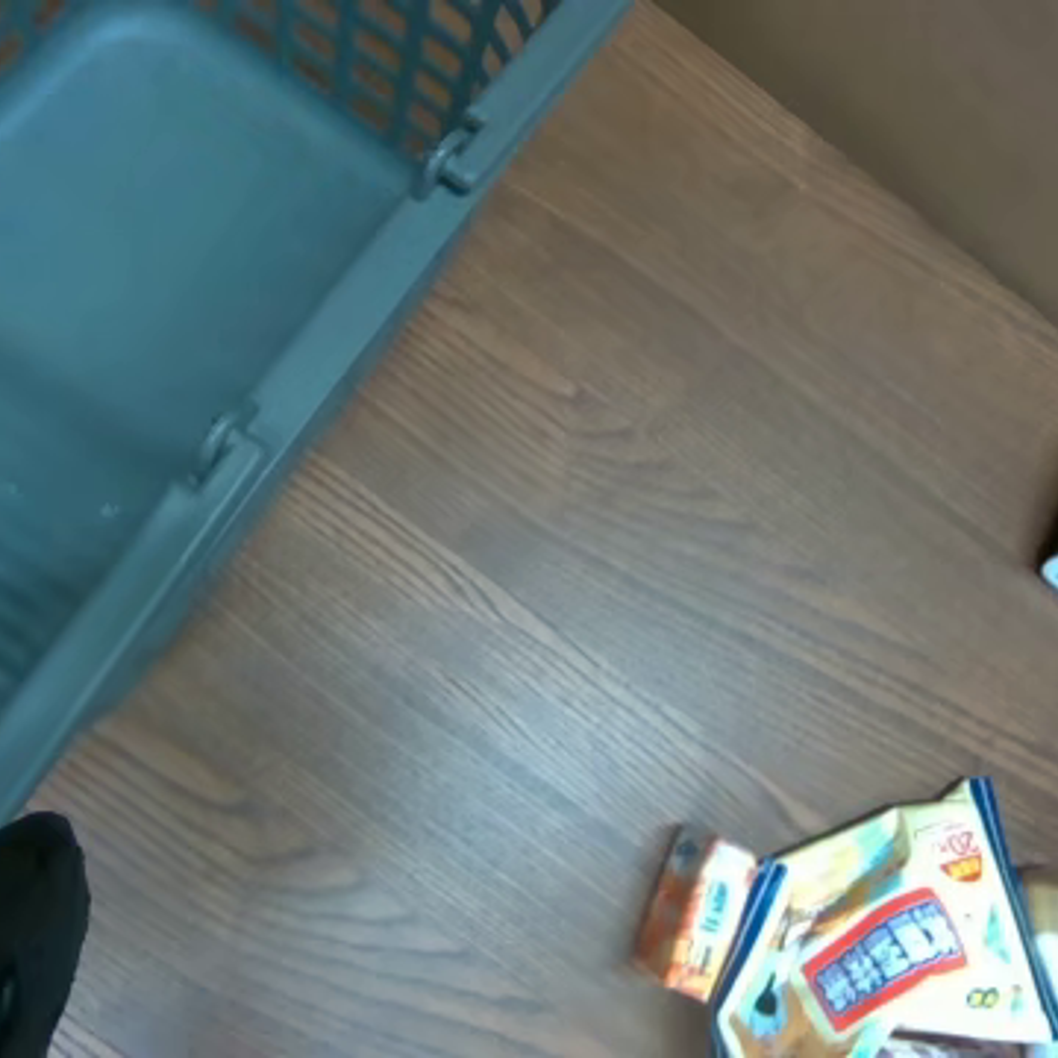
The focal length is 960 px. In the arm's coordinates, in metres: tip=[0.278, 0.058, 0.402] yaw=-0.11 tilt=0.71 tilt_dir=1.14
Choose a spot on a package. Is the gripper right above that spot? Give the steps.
Package: pixel (697, 906)
Going straight down, the gripper lands at: (348, 763)
Error right in the image: about 0.169 m
Error up in the image: about -0.067 m
Image right, in the arm's axes = (cos(yaw), sin(yaw)) = (cos(-0.11), sin(-0.11)) = (0.994, -0.110)
Image up, in the arm's axes = (-sin(yaw), cos(yaw)) = (0.110, 0.994)
Move = error right * image right + error up * image up = 0.169 * (0.994, -0.110) + (-0.067) * (0.110, 0.994) = (0.161, -0.085) m
Target = tip + move = (0.278, 0.058) + (0.161, -0.085) = (0.439, -0.027) m
Distance to move = sqrt(0.161^2 + (-0.085)^2) = 0.182 m
Lined up (within 0.02 m)? 0.182 >= 0.02, so no
